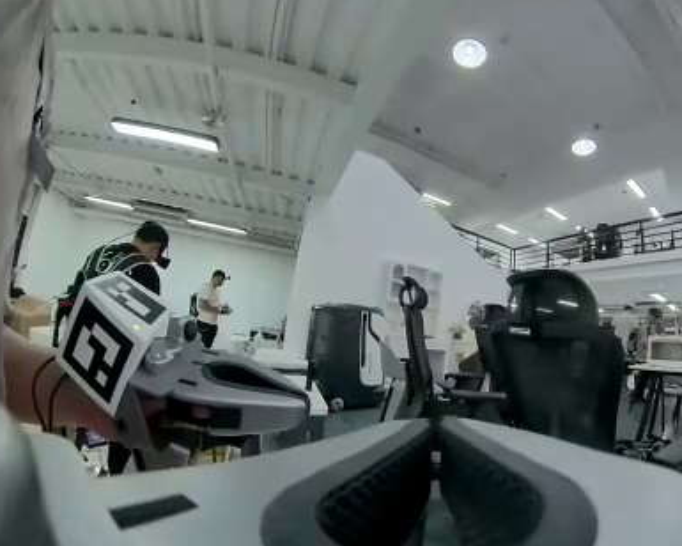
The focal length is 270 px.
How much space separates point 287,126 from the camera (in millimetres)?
2532

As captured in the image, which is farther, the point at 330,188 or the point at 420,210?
the point at 420,210

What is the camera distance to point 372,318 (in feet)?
9.209

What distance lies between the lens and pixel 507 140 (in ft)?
14.422

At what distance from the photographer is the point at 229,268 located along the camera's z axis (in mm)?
5360

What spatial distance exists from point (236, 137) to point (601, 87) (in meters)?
5.500

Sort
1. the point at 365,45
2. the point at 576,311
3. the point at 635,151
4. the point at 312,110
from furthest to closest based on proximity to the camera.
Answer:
the point at 635,151 > the point at 312,110 > the point at 365,45 > the point at 576,311

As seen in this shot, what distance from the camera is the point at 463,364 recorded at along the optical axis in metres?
1.924

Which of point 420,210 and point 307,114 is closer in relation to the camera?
point 307,114

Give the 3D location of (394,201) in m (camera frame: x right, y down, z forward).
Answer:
(0.759, -1.091, 3.960)

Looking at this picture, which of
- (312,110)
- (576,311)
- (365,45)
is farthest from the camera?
(312,110)

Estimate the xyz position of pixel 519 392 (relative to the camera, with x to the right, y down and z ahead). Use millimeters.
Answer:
(540, 385, 663)

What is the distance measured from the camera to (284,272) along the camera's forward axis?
5.615 metres

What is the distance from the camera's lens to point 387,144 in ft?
16.790

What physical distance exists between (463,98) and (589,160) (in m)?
3.109

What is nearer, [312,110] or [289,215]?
[312,110]

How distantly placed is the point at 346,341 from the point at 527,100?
4.927 metres

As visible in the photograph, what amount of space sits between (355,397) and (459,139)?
502.6 cm

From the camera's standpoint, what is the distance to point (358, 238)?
361.0 cm

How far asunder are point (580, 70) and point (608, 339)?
16.859 ft

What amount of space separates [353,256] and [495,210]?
3958 mm

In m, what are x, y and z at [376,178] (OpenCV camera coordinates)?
(0.469, -1.398, 3.878)

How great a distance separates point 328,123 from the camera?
2355 mm
